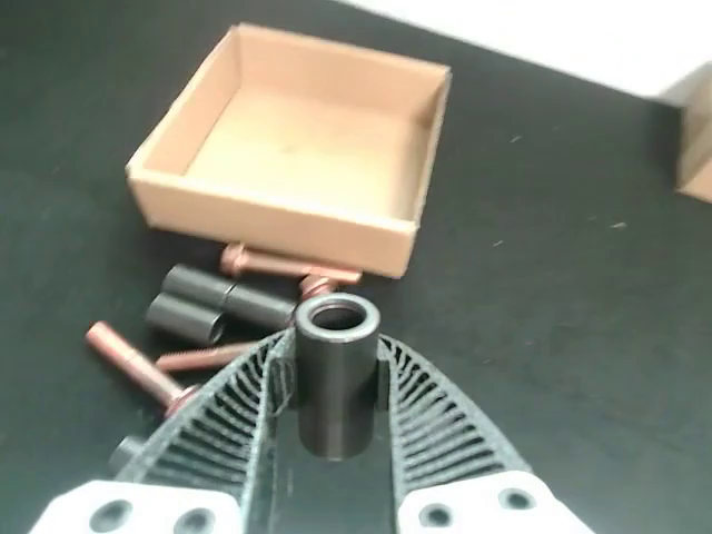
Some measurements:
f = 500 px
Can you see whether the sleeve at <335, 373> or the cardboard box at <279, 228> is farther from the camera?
cardboard box
